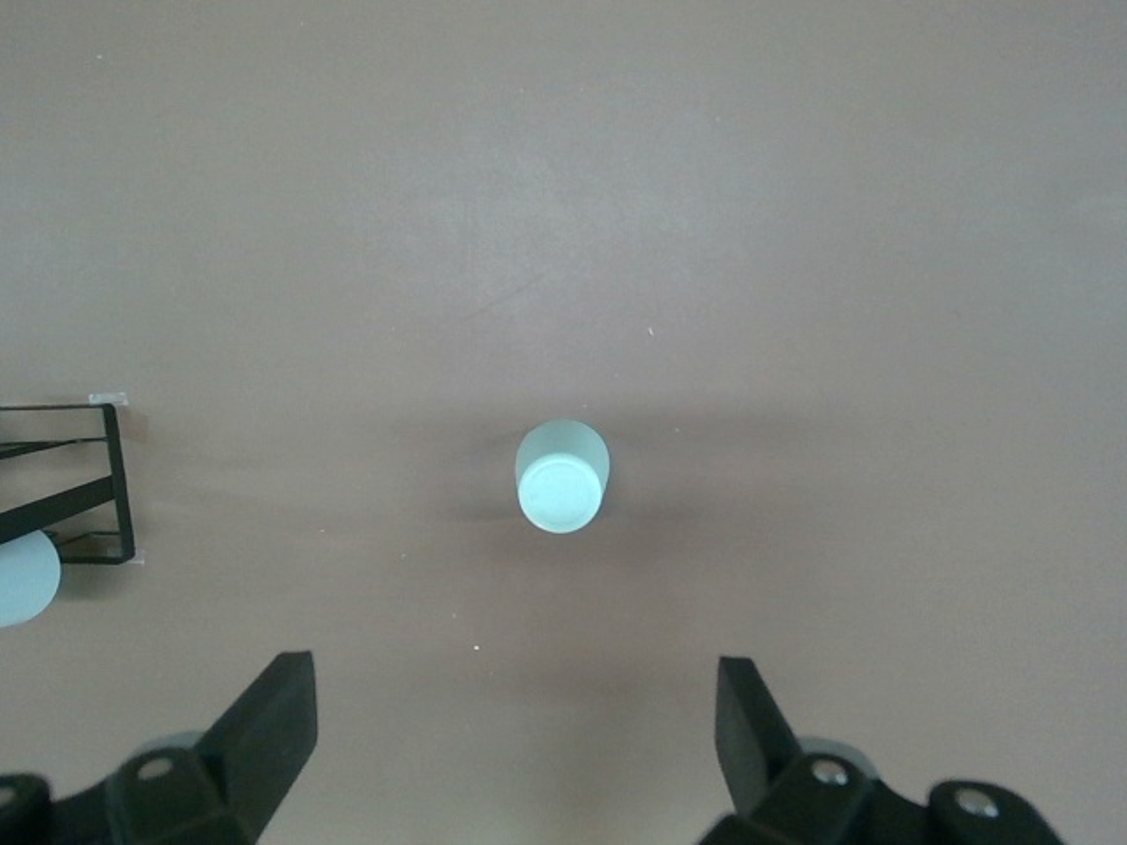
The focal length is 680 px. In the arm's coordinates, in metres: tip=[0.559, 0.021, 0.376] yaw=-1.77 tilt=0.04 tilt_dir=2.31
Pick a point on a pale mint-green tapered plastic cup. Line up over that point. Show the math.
Pale mint-green tapered plastic cup: pixel (560, 456)
Going straight down, the gripper lands at: (557, 447)
Gap right in the picture ≈ 0.003 m
Gap up in the picture ≈ -0.005 m
Picture right, in the arm's axes = (cos(yaw), sin(yaw)) = (cos(-1.77), sin(-1.77)) = (-0.198, -0.980)
Picture up, in the arm's axes = (-sin(yaw), cos(yaw)) = (0.980, -0.198)
Move = gap right · picture right + gap up · picture up = 0.003 · (-0.198, -0.980) + (-0.005) · (0.980, -0.198) = (-0.005, -0.002) m
Target = tip + move = (0.559, 0.021) + (-0.005, -0.002) = (0.554, 0.019) m
Distance to move = √((-0.005)² + (-0.002)²) = 0.005 m
Already lined up (within 0.02 m)? 0.005 < 0.02, so yes
